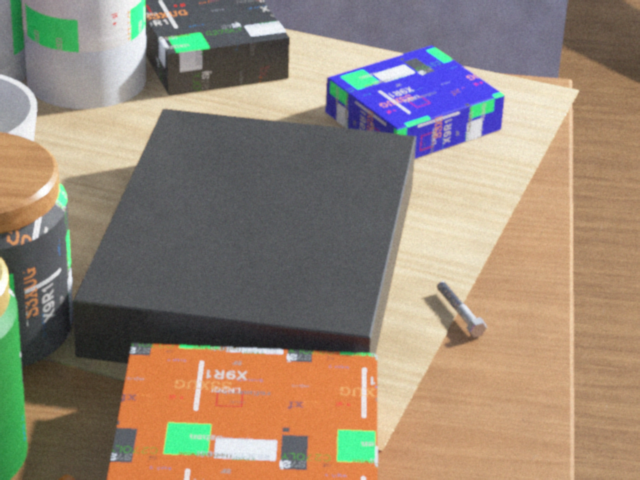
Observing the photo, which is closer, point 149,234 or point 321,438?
point 321,438

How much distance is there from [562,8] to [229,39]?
489mm

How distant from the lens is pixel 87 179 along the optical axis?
106.4 cm

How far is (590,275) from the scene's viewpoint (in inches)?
102.35

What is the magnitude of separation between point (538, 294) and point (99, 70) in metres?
0.32

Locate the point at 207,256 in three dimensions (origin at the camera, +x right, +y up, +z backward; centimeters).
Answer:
(-5.8, -0.9, -93.9)

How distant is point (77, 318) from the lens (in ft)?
2.98

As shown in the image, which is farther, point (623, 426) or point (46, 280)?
point (623, 426)

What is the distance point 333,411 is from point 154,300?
0.12 meters

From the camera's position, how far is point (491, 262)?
1.01m

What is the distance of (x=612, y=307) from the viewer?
2.54 meters

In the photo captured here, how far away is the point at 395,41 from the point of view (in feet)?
5.21

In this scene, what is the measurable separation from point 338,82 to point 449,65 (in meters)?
0.07

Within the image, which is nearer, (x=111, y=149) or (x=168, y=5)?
(x=111, y=149)

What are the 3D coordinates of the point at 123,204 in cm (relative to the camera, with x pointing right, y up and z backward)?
(-10.6, 1.9, -97.7)

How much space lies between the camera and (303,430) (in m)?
0.84

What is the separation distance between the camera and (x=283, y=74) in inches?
45.99
